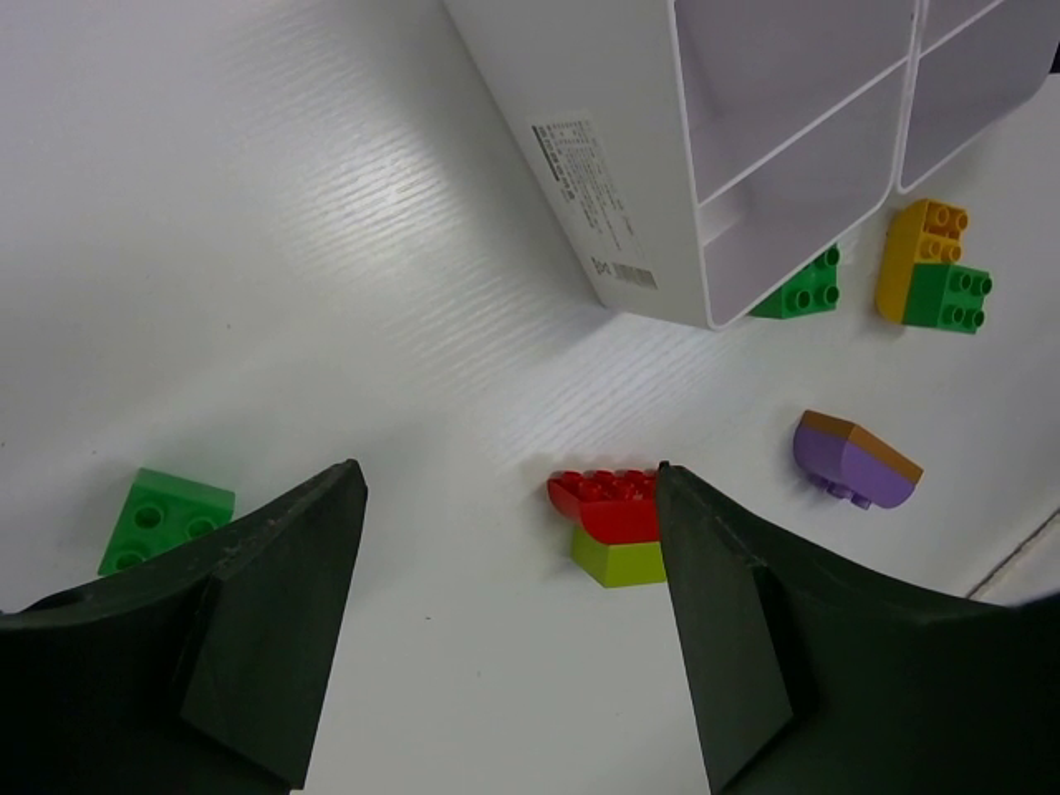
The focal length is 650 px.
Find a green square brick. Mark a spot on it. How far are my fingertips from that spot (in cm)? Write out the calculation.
Where the fingertips would meet: at (506, 479), depth ≈ 14.9 cm
Green square brick: at (948, 293), depth ≈ 31.2 cm
Forward = object depth - fingertip depth = 31.2 - 14.9 = 16.3 cm
Right of the fingertips ≈ 20.7 cm
Down from the fingertips ≈ -6.9 cm
Distance = √(forward² + right² + down²) = √(16.3² + 20.7² + (-6.9)²) = 27.2 cm
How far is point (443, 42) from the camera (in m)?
0.231
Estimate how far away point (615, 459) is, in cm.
29.6
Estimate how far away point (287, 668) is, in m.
0.106
